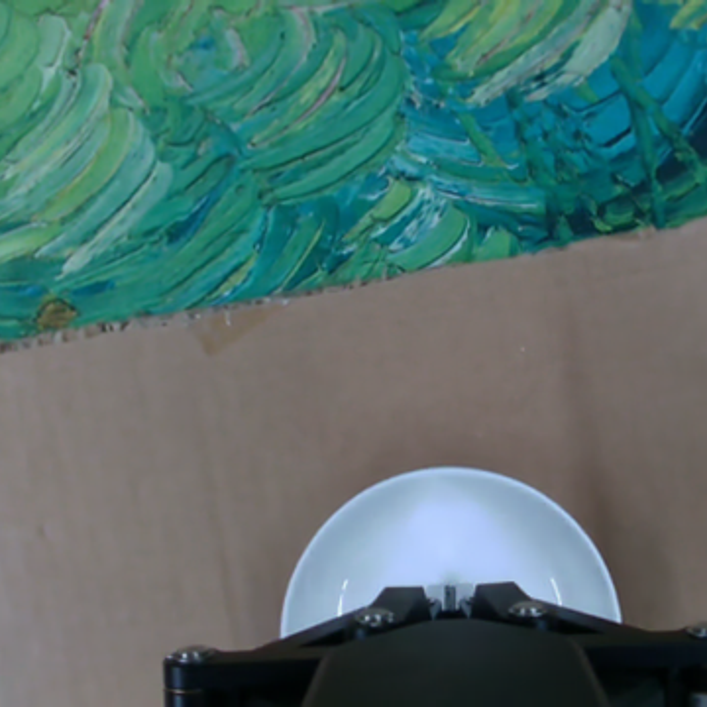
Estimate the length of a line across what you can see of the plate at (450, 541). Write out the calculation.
True span ~ 8.8 cm
Opposite edges: (303, 554), (591, 540)
Apparent span = sqrt((591 - 303)**2 + (554 - 540)**2) = 288 px
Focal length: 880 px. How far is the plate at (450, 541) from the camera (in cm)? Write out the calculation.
Distance = focal length * true span / apparent span = 880 * 8.8 / 288 = 26.9 cm
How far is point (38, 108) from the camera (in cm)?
29.3
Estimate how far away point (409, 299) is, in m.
0.288
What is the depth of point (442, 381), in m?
0.288
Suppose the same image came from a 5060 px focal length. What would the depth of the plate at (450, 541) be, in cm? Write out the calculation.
Distance = focal length * true span / apparent span = 5060 * 8.8 / 288 = 154.6 cm
